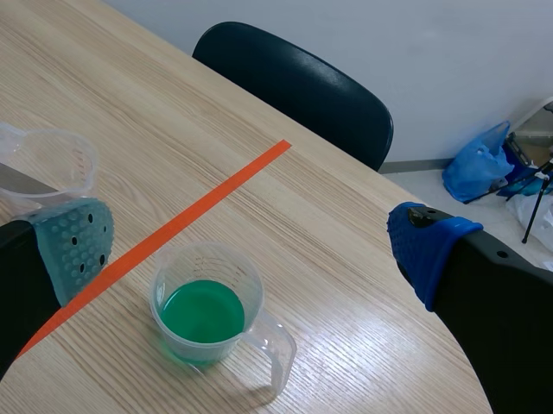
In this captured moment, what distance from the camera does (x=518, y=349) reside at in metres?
0.067

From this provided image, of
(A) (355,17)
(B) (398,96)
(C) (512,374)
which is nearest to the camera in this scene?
(C) (512,374)

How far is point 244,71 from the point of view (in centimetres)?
66.8

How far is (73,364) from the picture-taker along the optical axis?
0.293 m

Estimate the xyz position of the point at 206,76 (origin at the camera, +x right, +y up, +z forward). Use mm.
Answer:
(-145, 246, 643)

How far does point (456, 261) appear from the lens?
0.085 m

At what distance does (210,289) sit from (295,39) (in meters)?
0.928

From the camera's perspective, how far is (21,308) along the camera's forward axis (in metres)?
0.080

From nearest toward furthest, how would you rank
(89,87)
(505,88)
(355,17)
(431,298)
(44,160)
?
(431,298) < (44,160) < (89,87) < (355,17) < (505,88)

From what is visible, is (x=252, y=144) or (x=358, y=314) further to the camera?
(x=252, y=144)

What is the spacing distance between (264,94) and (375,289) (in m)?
0.432

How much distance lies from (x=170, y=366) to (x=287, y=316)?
128 mm

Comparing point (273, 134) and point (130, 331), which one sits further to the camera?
point (273, 134)

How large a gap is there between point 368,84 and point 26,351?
1271 mm

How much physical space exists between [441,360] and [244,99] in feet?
1.678

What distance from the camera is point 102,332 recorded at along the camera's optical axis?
31.5 cm

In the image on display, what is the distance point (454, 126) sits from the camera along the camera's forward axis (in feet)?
5.483

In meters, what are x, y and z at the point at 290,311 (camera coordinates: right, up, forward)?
(0.010, -0.119, 0.377)

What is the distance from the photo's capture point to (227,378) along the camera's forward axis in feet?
1.040

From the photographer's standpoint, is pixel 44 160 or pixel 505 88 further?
pixel 505 88

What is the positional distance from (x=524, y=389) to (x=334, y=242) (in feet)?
1.286

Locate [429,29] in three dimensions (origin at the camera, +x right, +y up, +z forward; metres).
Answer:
(0.514, 0.615, 1.172)

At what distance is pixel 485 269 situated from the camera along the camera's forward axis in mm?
75
